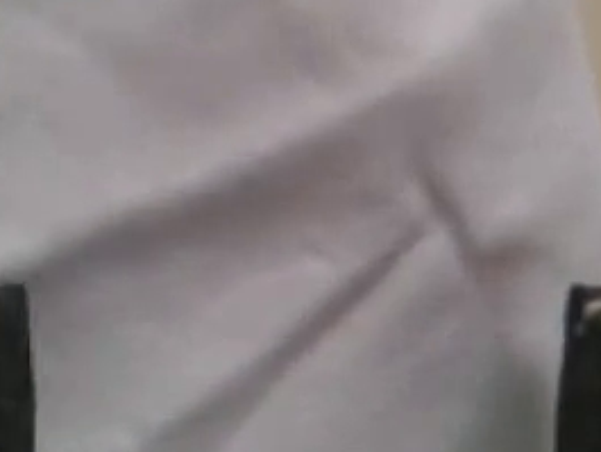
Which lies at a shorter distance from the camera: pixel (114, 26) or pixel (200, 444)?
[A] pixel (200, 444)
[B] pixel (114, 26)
[B]
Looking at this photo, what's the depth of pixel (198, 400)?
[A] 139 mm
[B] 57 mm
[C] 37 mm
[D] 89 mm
[A]
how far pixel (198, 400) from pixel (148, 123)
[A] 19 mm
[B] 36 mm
[B]
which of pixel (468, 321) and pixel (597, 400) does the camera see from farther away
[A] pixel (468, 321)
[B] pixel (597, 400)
[A]
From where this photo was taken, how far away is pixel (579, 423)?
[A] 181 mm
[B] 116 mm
[B]
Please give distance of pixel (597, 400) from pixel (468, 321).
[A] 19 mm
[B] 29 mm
[B]
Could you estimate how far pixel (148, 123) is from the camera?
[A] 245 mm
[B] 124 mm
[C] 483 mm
[B]
